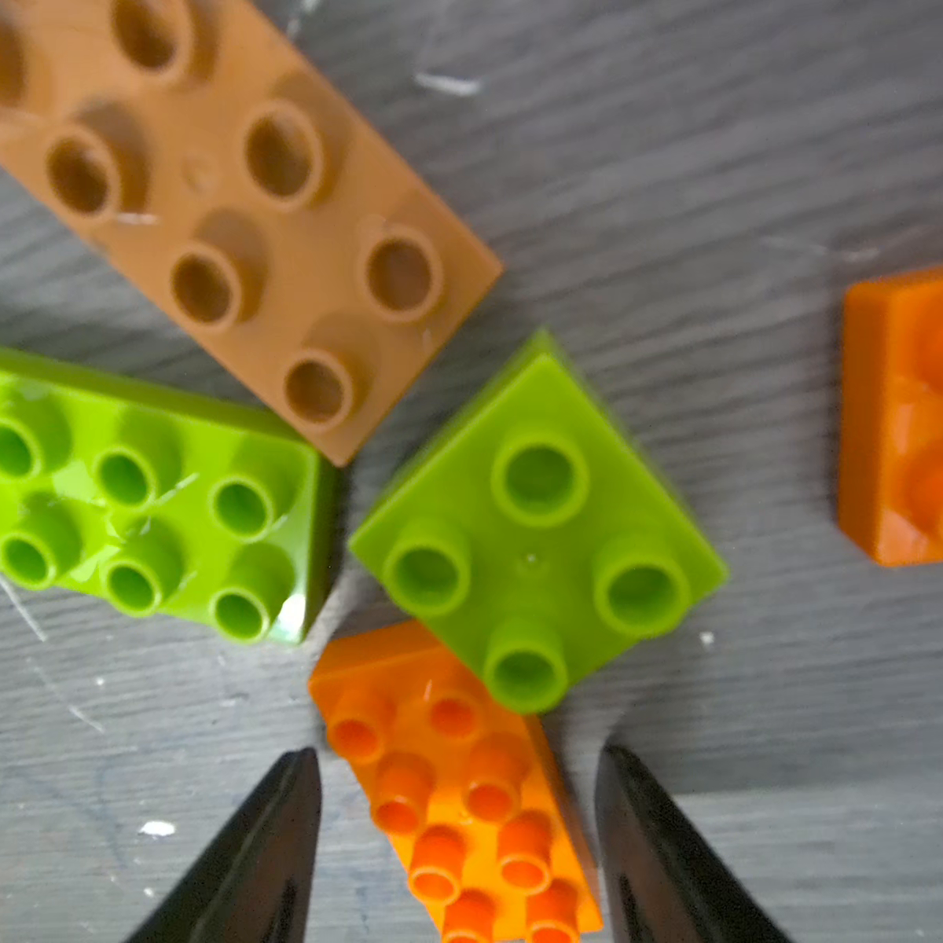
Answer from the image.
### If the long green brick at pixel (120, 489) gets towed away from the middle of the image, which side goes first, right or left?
left

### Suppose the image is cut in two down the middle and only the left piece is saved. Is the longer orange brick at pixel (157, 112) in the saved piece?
yes

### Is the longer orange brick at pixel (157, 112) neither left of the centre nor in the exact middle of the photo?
no

